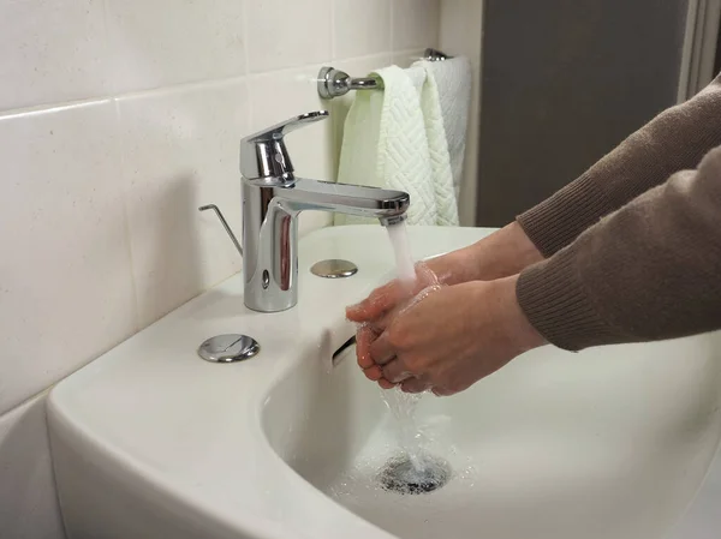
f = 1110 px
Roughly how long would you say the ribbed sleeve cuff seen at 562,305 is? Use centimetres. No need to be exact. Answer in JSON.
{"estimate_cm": 7}

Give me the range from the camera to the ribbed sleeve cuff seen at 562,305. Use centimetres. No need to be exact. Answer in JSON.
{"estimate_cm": 80}

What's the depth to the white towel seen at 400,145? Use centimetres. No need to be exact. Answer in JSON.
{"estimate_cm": 127}

